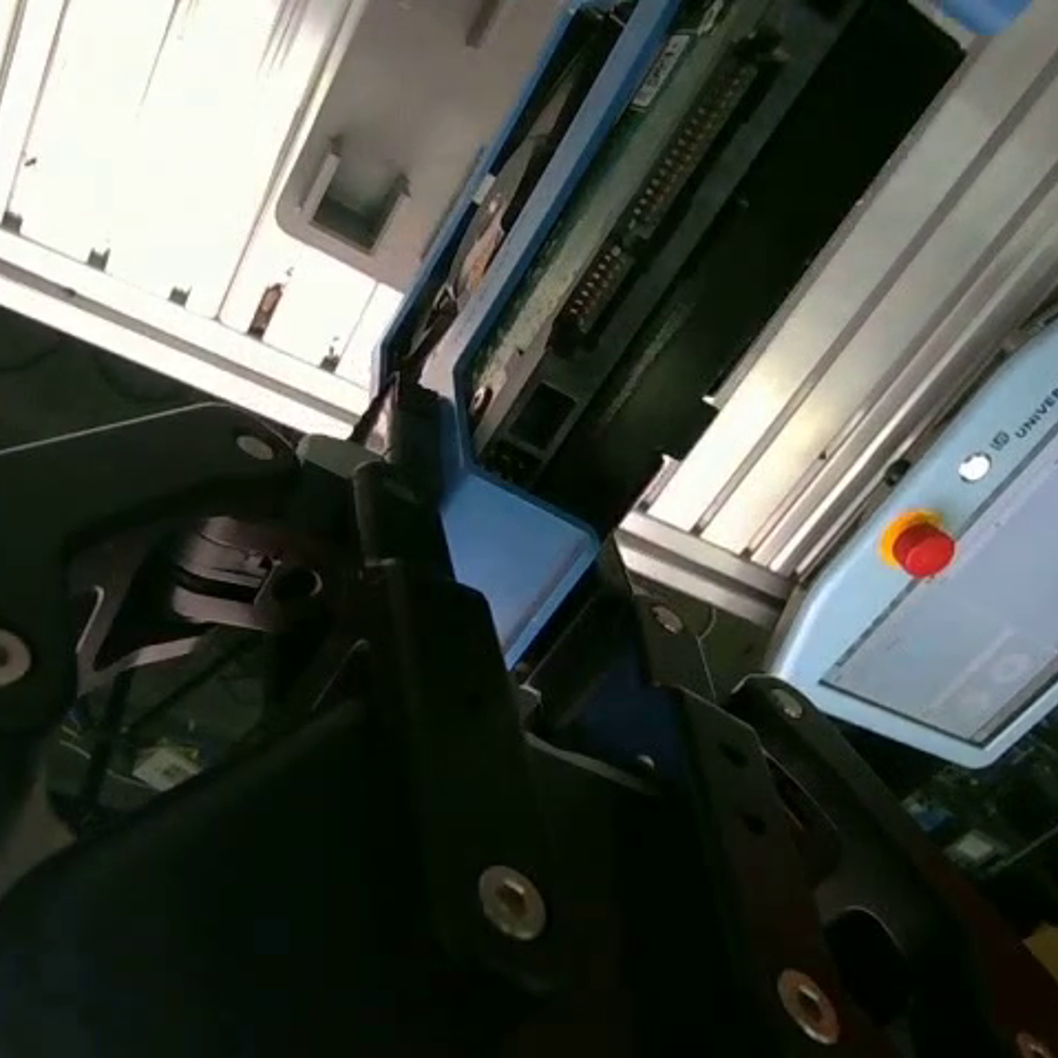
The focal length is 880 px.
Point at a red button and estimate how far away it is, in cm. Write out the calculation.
Location: (924, 551)
Edge pixels: (905, 530), (944, 569)
Size in pixels = √((944 - 905)² + (569 - 530)²) = 55 px
True size ≈ 3.0 cm
Depth = focal length × true size / size in pixels = 880 × 3.0 / 55 = 48.0 cm
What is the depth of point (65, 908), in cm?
5.8
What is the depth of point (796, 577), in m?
0.55
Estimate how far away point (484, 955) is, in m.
0.06
